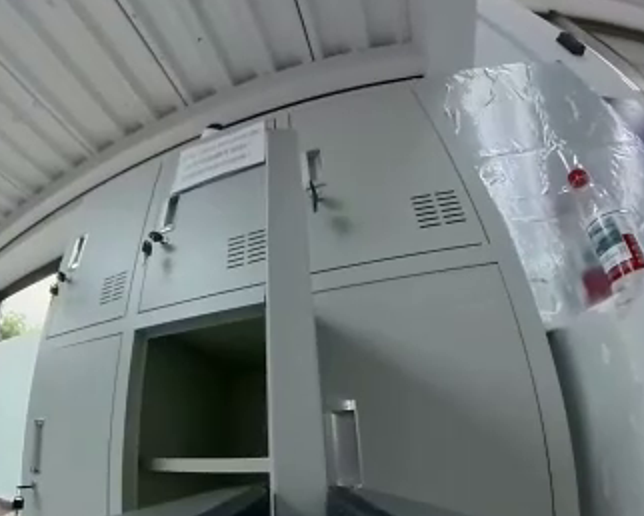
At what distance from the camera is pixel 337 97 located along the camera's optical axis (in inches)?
26.09

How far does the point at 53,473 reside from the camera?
0.317 metres

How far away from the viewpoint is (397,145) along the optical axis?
531 millimetres

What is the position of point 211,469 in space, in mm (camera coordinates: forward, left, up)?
(334, 155, -288)

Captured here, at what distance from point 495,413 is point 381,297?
0.189 m

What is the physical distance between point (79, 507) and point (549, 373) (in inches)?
27.32

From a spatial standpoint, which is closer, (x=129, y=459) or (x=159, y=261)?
(x=129, y=459)

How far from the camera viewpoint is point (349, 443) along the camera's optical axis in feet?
0.934

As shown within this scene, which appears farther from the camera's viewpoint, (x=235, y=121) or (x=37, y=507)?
(x=235, y=121)

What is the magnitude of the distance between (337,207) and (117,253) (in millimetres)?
457

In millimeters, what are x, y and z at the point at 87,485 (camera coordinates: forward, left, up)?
(299, 369, -331)

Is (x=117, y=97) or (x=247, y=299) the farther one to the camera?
(x=117, y=97)

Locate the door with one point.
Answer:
(291, 329)

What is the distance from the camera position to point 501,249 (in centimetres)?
38.2

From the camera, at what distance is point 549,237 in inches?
15.24

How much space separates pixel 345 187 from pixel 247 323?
27.0cm

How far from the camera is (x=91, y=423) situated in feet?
1.174

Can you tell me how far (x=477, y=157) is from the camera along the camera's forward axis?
48.9 centimetres
